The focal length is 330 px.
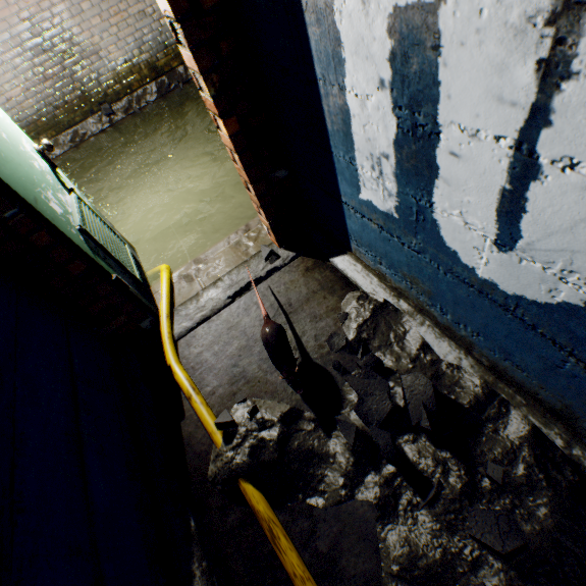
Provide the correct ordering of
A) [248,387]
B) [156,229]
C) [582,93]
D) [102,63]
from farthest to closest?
[102,63] → [156,229] → [248,387] → [582,93]

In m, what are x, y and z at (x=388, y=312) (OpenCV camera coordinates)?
(0.56, 0.11, 1.93)

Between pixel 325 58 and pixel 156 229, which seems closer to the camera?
pixel 325 58

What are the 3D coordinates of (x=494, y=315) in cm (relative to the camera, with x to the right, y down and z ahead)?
(79, 9, 131)

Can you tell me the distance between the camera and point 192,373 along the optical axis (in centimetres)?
219

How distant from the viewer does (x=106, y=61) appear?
4943 millimetres

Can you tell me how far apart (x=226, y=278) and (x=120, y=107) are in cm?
471

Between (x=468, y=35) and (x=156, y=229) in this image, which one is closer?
(x=468, y=35)

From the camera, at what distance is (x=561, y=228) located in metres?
0.85

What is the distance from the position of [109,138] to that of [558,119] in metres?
6.27

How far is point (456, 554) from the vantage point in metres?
1.30

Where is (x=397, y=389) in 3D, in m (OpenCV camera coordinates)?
(0.54, 0.50, 1.74)

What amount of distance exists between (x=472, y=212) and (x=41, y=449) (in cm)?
175

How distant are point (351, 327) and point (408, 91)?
132 cm

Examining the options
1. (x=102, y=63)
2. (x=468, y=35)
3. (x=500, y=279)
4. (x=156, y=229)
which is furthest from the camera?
(x=102, y=63)

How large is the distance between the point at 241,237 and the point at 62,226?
132 cm

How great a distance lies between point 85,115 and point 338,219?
5.48 metres

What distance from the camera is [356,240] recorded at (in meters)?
2.01

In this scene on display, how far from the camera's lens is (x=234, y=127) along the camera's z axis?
5.97ft

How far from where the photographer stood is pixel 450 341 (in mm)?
1720

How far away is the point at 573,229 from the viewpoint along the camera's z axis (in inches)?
32.6

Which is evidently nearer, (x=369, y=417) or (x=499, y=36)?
(x=499, y=36)

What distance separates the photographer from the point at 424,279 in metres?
1.60
